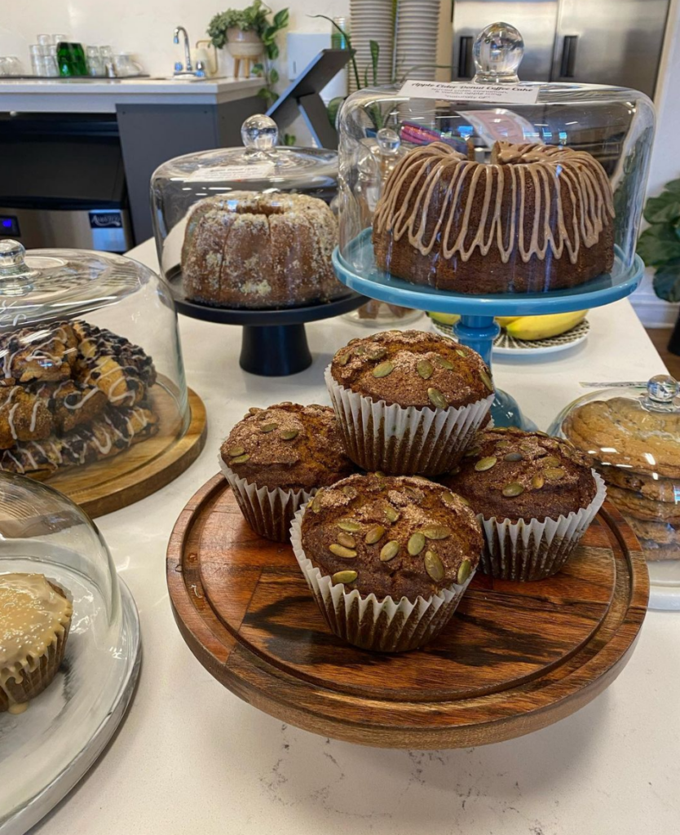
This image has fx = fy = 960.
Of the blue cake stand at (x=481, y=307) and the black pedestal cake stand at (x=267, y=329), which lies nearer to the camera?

The blue cake stand.

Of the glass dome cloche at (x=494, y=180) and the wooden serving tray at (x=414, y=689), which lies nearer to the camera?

The wooden serving tray.

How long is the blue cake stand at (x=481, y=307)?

~239mm.

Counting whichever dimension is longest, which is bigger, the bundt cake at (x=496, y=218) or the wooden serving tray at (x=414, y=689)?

The wooden serving tray.

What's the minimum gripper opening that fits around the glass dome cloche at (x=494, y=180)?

~261mm.

